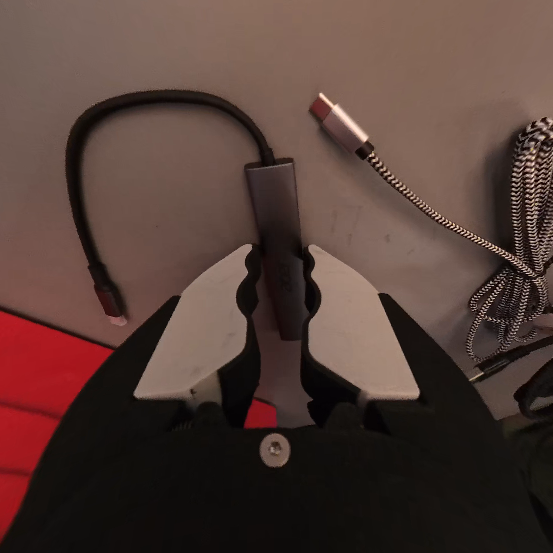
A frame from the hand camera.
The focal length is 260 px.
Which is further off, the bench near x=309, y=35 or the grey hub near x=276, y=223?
the grey hub
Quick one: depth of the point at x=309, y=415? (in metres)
approx. 0.291 m
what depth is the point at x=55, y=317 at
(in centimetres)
approx. 17.6 cm
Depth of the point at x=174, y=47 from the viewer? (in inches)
approx. 3.5 in
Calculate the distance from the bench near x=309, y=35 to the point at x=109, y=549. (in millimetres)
approx. 136 mm
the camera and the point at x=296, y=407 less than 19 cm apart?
no
